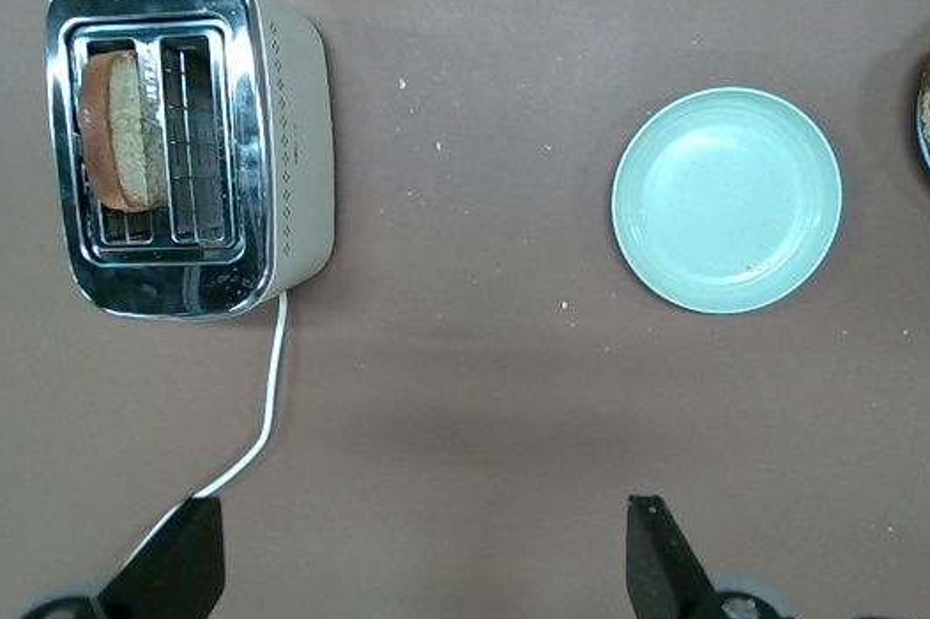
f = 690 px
[request] Along the gripper's forward direction, how far do the fingertips have left to the silver toaster at (230, 62)?
[reply] 30.2 cm
[request] You're trying to reach the slice at (121, 129). Move left or right?
[reply] Left
[request] how much do we translate the arm in the plane perpendicular to the gripper's axis to target the silver toaster at (230, 62)
[reply] Left by 14.9 cm, then up by 16.1 cm
[request] Determine the axial distance between the fingertips and the slice at (121, 129).
[reply] 27.5 cm
